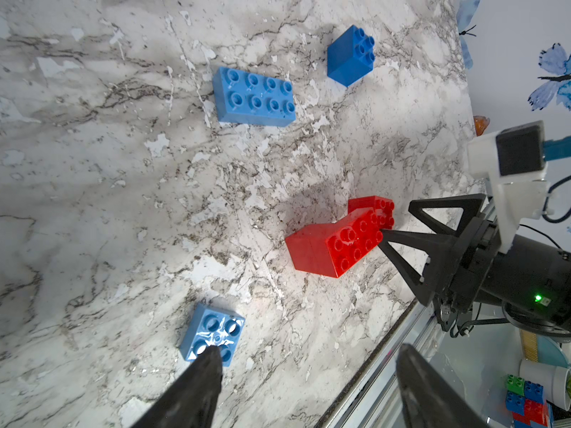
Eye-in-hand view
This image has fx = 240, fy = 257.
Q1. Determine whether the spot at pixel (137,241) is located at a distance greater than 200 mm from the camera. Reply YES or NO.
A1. NO

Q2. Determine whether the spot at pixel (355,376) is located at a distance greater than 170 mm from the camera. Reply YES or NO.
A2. YES

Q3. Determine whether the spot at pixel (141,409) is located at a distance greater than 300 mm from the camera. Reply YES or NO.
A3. NO

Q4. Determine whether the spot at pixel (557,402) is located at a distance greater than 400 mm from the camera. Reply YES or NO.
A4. YES

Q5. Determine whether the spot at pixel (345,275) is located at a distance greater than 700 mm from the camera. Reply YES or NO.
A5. NO

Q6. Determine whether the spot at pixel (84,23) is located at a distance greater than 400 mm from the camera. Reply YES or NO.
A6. NO

